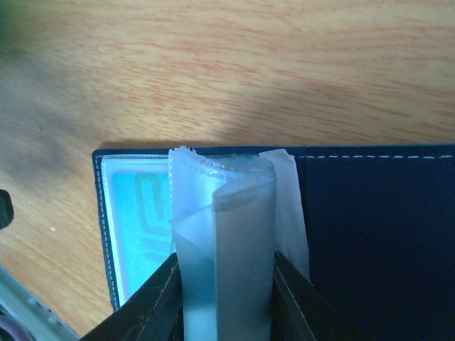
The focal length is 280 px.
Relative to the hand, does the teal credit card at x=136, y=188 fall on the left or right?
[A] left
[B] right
[A]
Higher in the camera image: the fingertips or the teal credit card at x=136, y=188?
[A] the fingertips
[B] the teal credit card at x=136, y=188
[B]
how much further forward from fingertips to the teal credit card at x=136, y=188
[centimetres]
2.5cm
